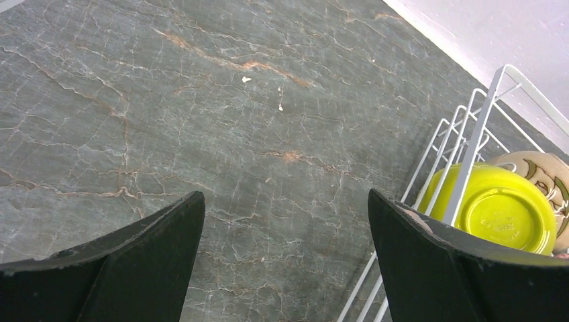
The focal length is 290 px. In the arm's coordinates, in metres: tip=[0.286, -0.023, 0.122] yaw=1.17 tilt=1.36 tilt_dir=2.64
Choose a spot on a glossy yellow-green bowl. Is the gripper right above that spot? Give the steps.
Glossy yellow-green bowl: at (504, 215)
Spot straight below the gripper: (231, 238)
Error right in the image ≈ 0.196 m
Error up in the image ≈ 0.014 m
Image right, in the arm's axes = (cos(yaw), sin(yaw)) = (cos(1.17), sin(1.17)) = (0.390, 0.921)
Image up, in the arm's axes = (-sin(yaw), cos(yaw)) = (-0.921, 0.390)
Move = error right × image right + error up × image up = 0.196 × (0.390, 0.921) + 0.014 × (-0.921, 0.390) = (0.064, 0.186) m
Goal = tip + move = (0.286, -0.023) + (0.064, 0.186) = (0.350, 0.163) m
Distance to move = √(0.064² + 0.186²) = 0.197 m
Lined up (within 0.02 m)? 0.197 ≥ 0.02, so no
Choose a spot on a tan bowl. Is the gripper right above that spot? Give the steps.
Tan bowl: at (540, 167)
Spot straight below the gripper: (231, 238)
Error right in the image ≈ 0.276 m
Error up in the image ≈ 0.069 m
Image right, in the arm's axes = (cos(yaw), sin(yaw)) = (cos(1.17), sin(1.17)) = (0.390, 0.921)
Image up, in the arm's axes = (-sin(yaw), cos(yaw)) = (-0.921, 0.390)
Move = error right × image right + error up × image up = 0.276 × (0.390, 0.921) + 0.069 × (-0.921, 0.390) = (0.044, 0.281) m
Goal = tip + move = (0.286, -0.023) + (0.044, 0.281) = (0.330, 0.258) m
Distance to move = √(0.044² + 0.281²) = 0.284 m
Lined up (within 0.02 m)? 0.284 ≥ 0.02, so no
